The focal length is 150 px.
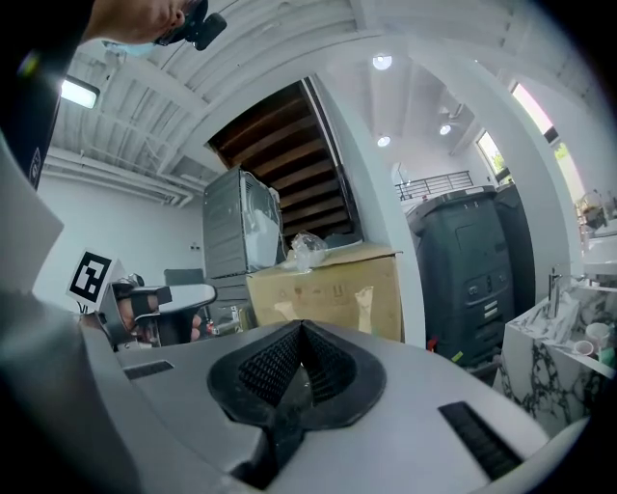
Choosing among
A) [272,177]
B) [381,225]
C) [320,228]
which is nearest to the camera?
[381,225]

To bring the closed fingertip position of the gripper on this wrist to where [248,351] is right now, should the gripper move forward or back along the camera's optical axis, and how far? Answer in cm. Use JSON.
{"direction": "back", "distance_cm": 4.5}

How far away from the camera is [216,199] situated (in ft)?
3.389

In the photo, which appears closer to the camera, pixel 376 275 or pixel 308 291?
pixel 376 275

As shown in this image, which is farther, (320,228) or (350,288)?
(320,228)

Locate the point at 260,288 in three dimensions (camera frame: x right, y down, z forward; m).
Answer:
(-0.170, 0.149, 0.504)

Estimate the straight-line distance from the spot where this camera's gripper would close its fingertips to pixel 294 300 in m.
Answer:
0.361

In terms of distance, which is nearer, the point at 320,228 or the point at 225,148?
the point at 225,148

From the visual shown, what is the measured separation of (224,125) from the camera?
1104mm

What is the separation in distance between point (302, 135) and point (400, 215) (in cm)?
142.5

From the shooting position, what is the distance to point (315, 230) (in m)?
2.325

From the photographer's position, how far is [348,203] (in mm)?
1930

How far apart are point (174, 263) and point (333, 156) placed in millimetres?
2700

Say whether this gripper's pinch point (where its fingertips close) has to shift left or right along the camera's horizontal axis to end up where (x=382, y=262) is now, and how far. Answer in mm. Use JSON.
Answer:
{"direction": "right", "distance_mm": 197}

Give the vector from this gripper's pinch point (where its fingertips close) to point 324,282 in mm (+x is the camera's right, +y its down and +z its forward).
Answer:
(54, 47, 297)

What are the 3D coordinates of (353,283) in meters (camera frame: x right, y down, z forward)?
(0.122, 0.098, 0.376)

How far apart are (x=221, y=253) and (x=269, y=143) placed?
1.290 m

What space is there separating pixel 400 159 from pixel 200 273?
6.999m

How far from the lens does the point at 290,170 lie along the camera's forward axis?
171.8cm

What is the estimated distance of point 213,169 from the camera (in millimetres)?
1606

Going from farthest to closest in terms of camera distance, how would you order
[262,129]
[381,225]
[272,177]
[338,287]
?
[272,177] > [262,129] > [381,225] > [338,287]

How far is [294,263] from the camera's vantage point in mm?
563

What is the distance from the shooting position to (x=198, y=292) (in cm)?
15.3

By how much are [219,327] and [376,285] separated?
0.503 metres

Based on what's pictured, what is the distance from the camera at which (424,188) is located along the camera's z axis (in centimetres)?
453.2

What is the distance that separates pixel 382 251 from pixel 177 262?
2.700 meters

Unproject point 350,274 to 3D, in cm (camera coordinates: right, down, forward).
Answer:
(11.4, 7.4, 37.7)
